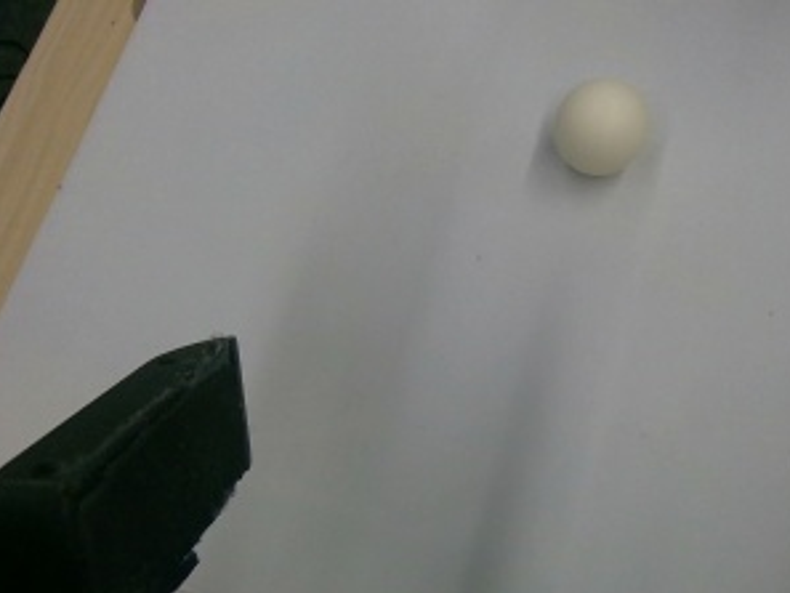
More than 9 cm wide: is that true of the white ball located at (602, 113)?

No

